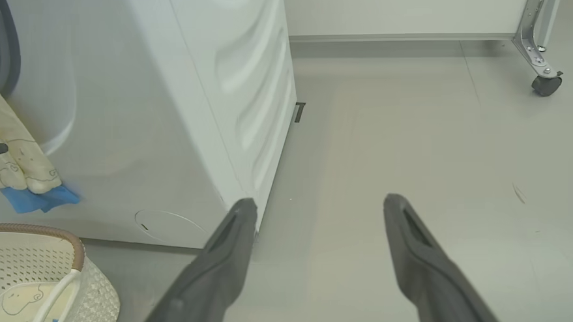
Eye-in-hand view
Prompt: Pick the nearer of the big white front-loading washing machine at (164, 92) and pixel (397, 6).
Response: big white front-loading washing machine at (164, 92)

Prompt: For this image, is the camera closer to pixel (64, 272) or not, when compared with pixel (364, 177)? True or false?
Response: true

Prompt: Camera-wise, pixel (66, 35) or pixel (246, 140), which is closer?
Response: pixel (66, 35)

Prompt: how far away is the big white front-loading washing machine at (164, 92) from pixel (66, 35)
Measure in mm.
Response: 86

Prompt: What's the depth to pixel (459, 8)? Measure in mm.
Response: 778

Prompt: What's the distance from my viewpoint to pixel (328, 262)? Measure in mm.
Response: 516

